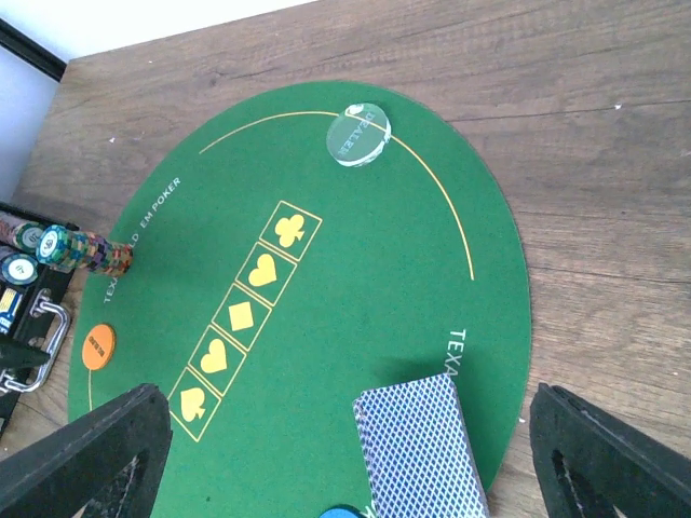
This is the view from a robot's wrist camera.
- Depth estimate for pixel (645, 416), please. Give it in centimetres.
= 23.8
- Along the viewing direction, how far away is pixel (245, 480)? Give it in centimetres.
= 33.5
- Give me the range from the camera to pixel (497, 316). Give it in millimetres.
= 287
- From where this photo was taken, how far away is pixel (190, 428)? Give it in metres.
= 0.373
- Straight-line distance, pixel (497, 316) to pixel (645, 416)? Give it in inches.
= 3.8
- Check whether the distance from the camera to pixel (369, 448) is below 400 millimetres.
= Yep.
